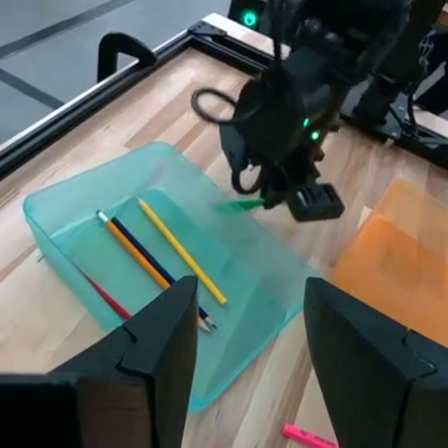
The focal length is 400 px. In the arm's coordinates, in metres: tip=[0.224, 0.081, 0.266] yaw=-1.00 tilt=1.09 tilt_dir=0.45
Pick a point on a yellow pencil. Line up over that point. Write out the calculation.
Yellow pencil: at (142, 204)
Going straight down, the gripper lands: below the image
Offset right in the image: about -0.048 m
Offset up in the image: about 0.291 m
Image right, in the arm's axes = (cos(yaw), sin(yaw)) = (cos(-1.00), sin(-1.00)) = (0.540, -0.841)
Image up, in the arm's axes = (-sin(yaw), cos(yaw)) = (0.841, 0.540)
Move = offset right * image right + offset up * image up = -0.048 * (0.540, -0.841) + 0.291 * (0.841, 0.540) = (0.219, 0.198) m
Target = tip + move = (0.224, 0.081) + (0.219, 0.198) = (0.443, 0.279) m
Length of the move = sqrt(0.219^2 + 0.198^2) = 0.295 m
Lined up to begin with (within 0.02 m)? 0.295 >= 0.02, so no
